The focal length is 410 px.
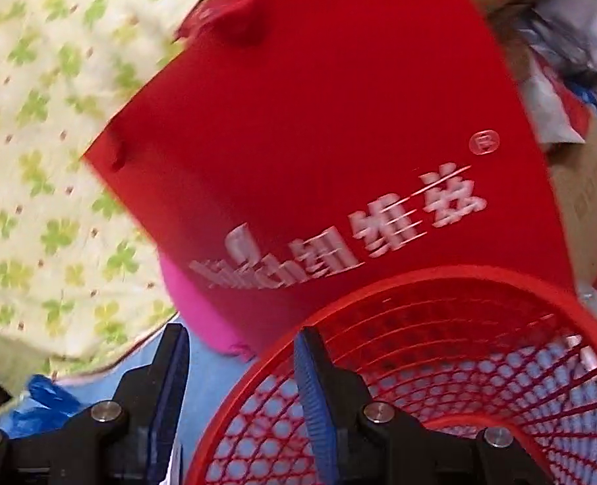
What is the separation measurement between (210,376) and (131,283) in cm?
54.1

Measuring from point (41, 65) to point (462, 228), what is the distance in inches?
46.66

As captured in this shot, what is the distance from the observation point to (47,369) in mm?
1050

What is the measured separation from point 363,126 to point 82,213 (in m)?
1.04

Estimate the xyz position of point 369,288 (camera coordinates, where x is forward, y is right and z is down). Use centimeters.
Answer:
(25.2, 4.5, 2.9)

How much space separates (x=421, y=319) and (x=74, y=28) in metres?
0.92

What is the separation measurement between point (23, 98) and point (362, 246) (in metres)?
1.15

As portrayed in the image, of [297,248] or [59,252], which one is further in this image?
[59,252]

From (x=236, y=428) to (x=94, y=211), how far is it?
966mm

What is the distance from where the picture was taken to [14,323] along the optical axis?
91.8cm

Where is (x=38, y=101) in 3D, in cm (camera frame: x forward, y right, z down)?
(93.5, -73.3, -40.5)

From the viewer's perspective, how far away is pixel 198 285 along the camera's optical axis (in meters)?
0.38

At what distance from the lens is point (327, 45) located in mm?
182

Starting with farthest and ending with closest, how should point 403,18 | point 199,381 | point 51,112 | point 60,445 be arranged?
1. point 51,112
2. point 199,381
3. point 403,18
4. point 60,445

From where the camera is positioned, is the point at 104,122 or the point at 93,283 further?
the point at 93,283

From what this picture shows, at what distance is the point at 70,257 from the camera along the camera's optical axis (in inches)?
40.24

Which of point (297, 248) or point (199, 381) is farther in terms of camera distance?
point (199, 381)

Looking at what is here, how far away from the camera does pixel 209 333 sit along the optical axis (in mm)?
570

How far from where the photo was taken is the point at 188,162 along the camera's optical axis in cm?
23.7

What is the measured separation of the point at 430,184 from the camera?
0.22 meters

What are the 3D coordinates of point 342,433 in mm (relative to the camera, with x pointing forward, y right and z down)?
(76, 10, 39)

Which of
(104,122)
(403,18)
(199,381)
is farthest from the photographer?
(104,122)

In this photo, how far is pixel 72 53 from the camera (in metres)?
0.75
